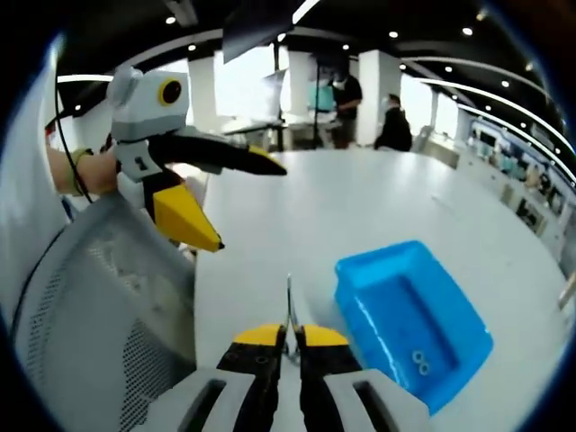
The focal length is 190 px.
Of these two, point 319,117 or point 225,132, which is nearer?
point 225,132

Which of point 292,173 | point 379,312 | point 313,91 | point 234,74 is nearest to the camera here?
point 379,312

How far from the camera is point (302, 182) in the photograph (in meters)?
0.47

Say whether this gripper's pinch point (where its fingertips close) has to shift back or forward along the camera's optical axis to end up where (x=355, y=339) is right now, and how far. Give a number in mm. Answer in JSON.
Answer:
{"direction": "forward", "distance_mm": 36}

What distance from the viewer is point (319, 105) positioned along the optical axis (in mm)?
1595

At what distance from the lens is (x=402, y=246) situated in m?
0.20

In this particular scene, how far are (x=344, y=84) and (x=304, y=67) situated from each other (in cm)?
212.4

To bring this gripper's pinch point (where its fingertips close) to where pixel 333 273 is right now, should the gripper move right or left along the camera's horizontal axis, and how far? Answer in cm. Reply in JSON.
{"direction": "right", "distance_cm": 5.2}

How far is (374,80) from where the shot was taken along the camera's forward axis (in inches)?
99.09

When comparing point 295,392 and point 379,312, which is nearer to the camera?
point 295,392

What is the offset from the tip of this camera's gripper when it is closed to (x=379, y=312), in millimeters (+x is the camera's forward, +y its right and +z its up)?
(58, 96, -31)

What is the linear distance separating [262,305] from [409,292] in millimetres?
182

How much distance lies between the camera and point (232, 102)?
3013 millimetres

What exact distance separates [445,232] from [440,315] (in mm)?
228

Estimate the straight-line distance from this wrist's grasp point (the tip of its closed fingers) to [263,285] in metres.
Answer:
0.11

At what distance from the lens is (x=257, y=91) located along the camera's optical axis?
2.596 feet

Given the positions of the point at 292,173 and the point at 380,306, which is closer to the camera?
the point at 380,306

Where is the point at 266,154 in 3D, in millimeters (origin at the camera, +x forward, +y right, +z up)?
(190, -25, 81)

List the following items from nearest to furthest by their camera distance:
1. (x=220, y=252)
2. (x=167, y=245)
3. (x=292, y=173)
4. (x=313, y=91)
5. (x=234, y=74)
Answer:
(x=167, y=245)
(x=220, y=252)
(x=292, y=173)
(x=313, y=91)
(x=234, y=74)

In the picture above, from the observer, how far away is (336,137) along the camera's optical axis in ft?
7.05

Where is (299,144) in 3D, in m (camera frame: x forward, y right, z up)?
(2.594, 0.129, 1.259)

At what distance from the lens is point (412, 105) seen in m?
3.25

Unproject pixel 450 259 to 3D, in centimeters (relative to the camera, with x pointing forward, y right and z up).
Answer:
(24.0, 27.5, -5.0)

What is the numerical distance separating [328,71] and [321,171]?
1.58 m

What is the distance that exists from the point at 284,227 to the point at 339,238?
0.09 metres

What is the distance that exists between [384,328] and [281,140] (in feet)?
3.07

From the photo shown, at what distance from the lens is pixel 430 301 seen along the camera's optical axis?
6.71 inches
